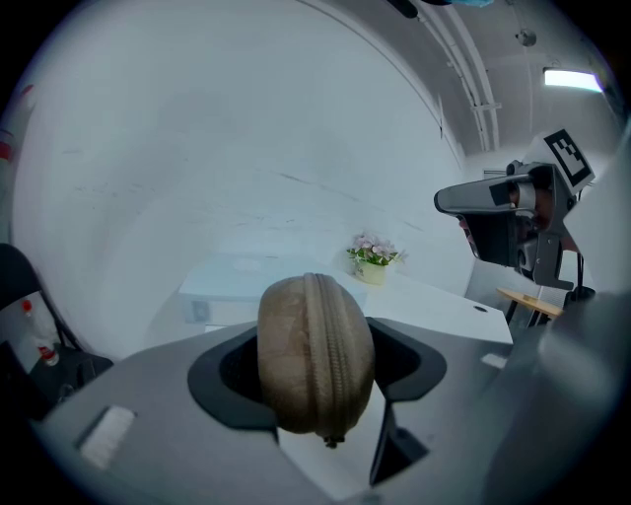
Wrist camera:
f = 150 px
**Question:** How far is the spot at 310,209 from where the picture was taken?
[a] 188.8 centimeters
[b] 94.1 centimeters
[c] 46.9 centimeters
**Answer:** c

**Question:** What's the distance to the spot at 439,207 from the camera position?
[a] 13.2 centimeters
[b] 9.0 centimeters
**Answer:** a

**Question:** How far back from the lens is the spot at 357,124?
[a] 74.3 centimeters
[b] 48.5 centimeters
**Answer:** b

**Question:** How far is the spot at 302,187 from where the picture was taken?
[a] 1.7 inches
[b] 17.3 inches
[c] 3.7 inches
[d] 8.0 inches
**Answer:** b

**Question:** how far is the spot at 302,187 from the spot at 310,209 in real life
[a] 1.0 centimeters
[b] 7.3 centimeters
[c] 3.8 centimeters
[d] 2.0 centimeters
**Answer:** b

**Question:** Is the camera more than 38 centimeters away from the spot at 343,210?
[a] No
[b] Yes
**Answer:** b

